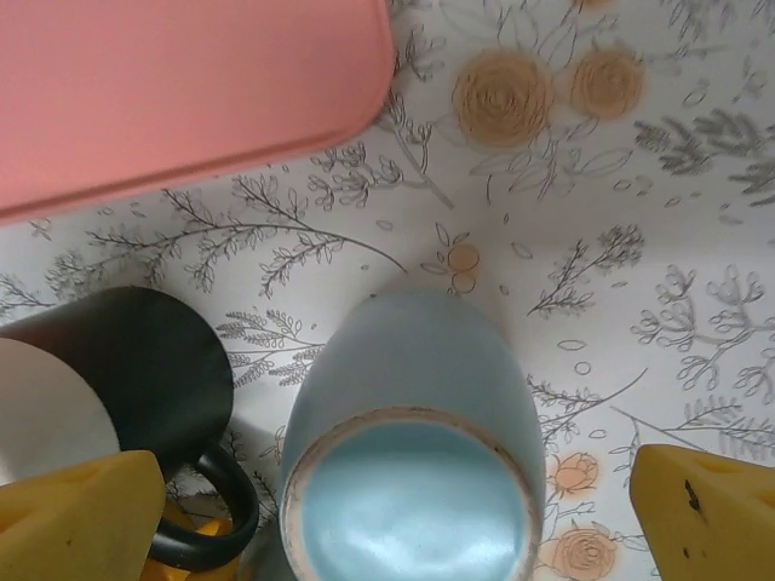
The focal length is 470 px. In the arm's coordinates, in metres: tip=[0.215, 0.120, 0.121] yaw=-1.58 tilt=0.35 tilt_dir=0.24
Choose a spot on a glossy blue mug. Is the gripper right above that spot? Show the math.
Glossy blue mug: pixel (412, 412)
Where the gripper would land: (399, 456)
Error right in the image ~ 0.003 m
Error up in the image ~ 0.010 m
Image right, in the arm's axes = (cos(yaw), sin(yaw)) = (cos(-1.58), sin(-1.58)) = (-0.009, -1.000)
Image up, in the arm's axes = (-sin(yaw), cos(yaw)) = (1.000, -0.009)
Move = error right * image right + error up * image up = 0.003 * (-0.009, -1.000) + 0.010 * (1.000, -0.009) = (0.010, -0.003) m
Goal = tip + move = (0.215, 0.120) + (0.010, -0.003) = (0.225, 0.117) m
Distance to move = sqrt(0.010**2 + (-0.003)**2) = 0.010 m
Lined up (within 0.02 m)? 0.010 < 0.02, so yes
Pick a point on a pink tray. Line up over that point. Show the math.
Pink tray: pixel (182, 85)
Where the gripper would land: (399, 456)
Error right in the image ~ -0.095 m
Error up in the image ~ 0.112 m
Image right, in the arm's axes = (cos(yaw), sin(yaw)) = (cos(-1.58), sin(-1.58)) = (-0.009, -1.000)
Image up, in the arm's axes = (-sin(yaw), cos(yaw)) = (1.000, -0.009)
Move = error right * image right + error up * image up = -0.095 * (-0.009, -1.000) + 0.112 * (1.000, -0.009) = (0.113, 0.094) m
Goal = tip + move = (0.215, 0.120) + (0.113, 0.094) = (0.328, 0.214) m
Distance to move = sqrt(0.113**2 + 0.094**2) = 0.147 m
Already lined up (within 0.02 m)? 0.147 >= 0.02, so no
